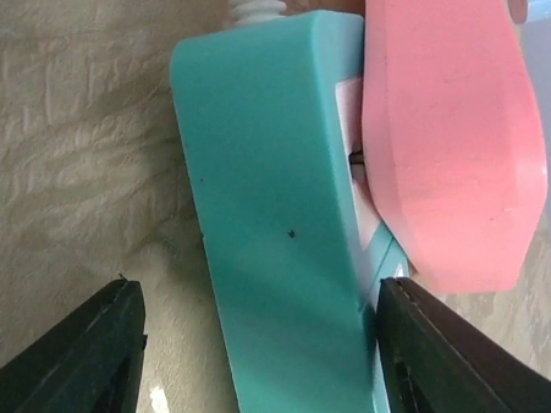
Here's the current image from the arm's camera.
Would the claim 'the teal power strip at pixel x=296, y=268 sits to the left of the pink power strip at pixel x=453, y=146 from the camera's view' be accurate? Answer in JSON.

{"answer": "yes"}

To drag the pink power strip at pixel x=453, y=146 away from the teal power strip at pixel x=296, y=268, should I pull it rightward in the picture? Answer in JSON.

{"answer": "yes"}

